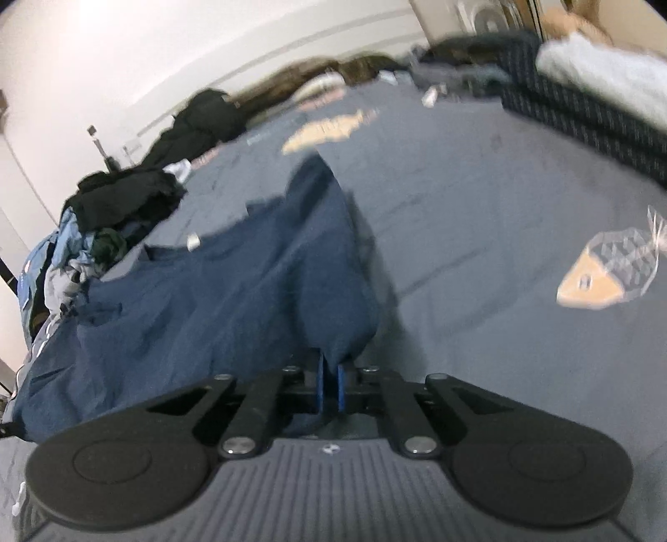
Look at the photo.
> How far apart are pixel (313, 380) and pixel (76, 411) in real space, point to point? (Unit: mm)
341
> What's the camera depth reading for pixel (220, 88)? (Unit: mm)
1352
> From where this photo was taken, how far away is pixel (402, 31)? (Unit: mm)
1239
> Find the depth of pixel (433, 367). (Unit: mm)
165
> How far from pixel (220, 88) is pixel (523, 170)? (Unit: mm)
1624
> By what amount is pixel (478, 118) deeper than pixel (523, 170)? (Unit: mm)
133
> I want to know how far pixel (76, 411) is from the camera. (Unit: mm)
244
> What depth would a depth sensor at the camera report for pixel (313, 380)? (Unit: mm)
99
